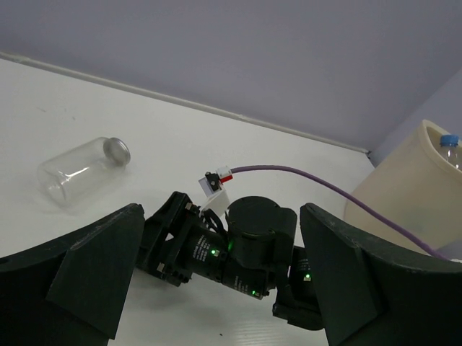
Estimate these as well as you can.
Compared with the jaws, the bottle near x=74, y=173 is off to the left.
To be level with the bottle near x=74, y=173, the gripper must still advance 0.192 m.
